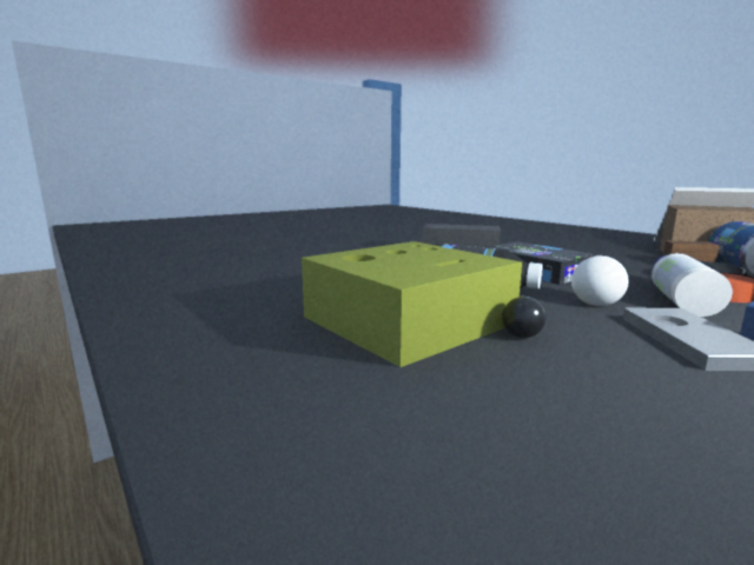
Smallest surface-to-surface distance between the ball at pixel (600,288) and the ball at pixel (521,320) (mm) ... 108
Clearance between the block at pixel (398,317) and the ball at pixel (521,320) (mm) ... 4
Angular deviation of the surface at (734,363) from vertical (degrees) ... 1
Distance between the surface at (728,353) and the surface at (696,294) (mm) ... 144
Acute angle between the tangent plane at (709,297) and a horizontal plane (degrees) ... 90
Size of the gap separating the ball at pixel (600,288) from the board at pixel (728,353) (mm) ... 23
